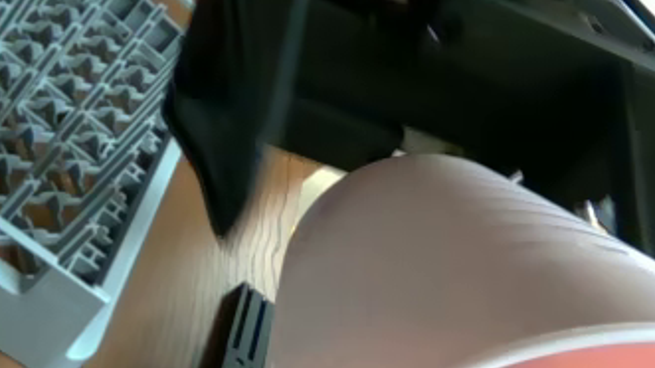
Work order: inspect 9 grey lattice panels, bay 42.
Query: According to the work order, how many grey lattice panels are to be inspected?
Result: 9 panels
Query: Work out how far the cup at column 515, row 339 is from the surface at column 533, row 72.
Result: 5.0 inches
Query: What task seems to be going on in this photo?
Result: A gripper seems to be handling a pale pink cup-like object above a wooden surface.
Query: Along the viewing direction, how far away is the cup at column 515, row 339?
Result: 2.5 inches
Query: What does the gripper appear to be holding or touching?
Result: A pale pink, cup-like object
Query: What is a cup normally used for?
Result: Holding drinks
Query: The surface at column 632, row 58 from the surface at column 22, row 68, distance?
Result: 22.6 inches
